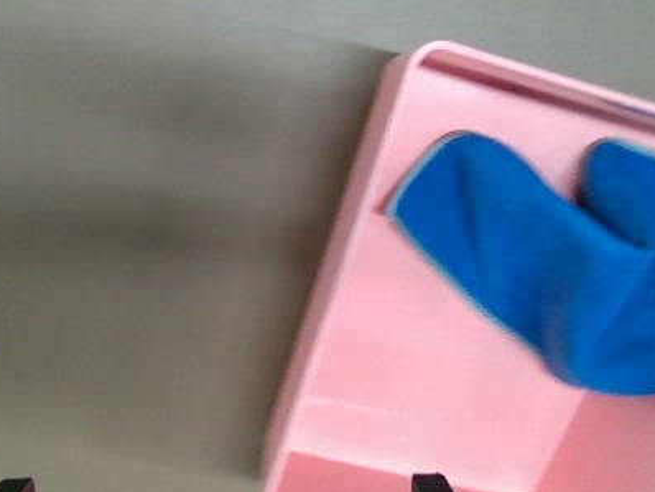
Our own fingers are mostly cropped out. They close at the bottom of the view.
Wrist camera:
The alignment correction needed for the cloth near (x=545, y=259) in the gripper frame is 0.194 metres right and 0.026 metres up.
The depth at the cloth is 0.415 metres.
